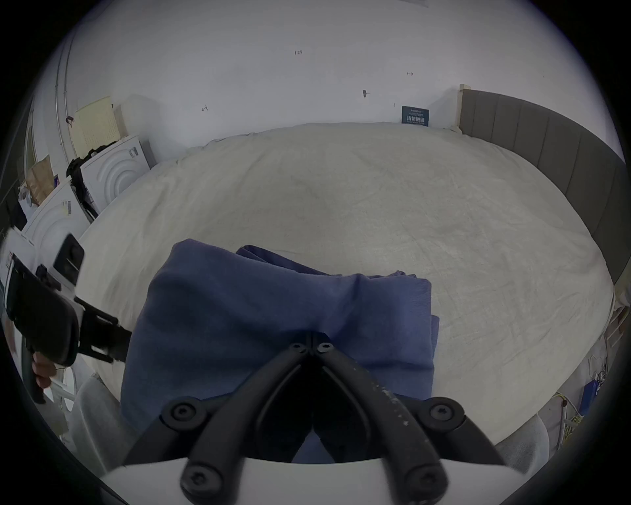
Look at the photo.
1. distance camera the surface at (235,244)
0.198 m
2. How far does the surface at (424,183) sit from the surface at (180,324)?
0.351 m
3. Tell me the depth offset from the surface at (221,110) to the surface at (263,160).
-0.438 m
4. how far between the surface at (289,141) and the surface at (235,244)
0.477 m
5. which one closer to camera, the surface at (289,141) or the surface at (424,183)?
the surface at (424,183)
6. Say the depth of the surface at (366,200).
0.234 m
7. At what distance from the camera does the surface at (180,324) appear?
0.099 m
